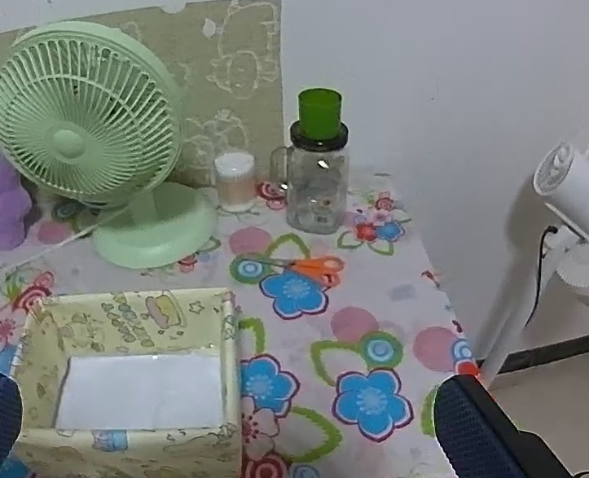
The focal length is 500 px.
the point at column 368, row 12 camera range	64.0 centimetres
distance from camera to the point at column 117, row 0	56.9 centimetres
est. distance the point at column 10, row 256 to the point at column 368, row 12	61.3 centimetres
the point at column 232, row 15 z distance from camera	61.5 centimetres
